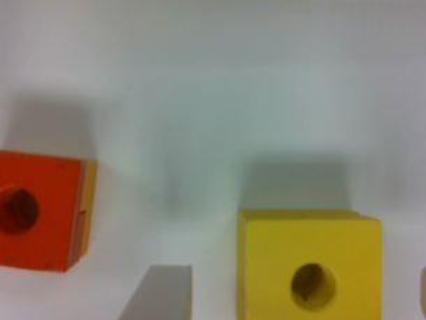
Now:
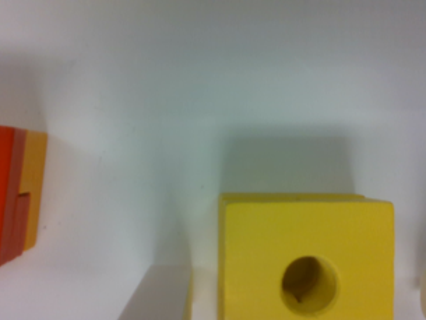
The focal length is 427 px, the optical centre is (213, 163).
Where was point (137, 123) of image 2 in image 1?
[170, 152]
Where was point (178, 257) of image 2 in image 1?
[203, 263]
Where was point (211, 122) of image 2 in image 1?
[231, 150]
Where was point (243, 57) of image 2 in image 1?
[258, 97]
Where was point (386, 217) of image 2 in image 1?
[375, 232]
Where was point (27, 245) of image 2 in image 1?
[82, 253]
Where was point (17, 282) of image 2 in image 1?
[71, 284]
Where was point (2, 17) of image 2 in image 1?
[60, 65]
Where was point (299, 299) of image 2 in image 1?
[305, 298]
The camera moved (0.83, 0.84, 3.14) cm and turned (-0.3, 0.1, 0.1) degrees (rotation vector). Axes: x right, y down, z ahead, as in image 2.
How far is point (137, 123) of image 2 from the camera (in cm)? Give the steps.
Same point in image 1: (170, 152)
Lens distortion: small
Without the rotation = (170, 152) rotated by (0.3, -0.1, -0.1) degrees = (169, 150)
Disparity in x = 169 - 137 = 32 px
Pixels from centre = 169 - 213 = -44 px
Depth = (focal length × move right - pixels from centre × move ahead) / disparity = (427 × 0.83 - (-44) × 3.14) / 32 = (354.41 - (-138.16)) / 32 = 492.57 / 32 = 15.4 cm
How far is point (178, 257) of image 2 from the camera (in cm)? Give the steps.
Same point in image 1: (203, 263)
Lens distortion: small
Without the rotation = (203, 263) rotated by (0.3, -0.1, -0.1) degrees = (202, 261)
Disparity in x = 202 - 178 = 24 px
Pixels from centre = 202 - 213 = -11 px
Depth = (focal length × move right - pixels from centre × move ahead) / disparity = (427 × 0.83 - (-11) × 3.14) / 24 = (354.41 - (-34.54)) / 24 = 388.95 / 24 = 16.2 cm
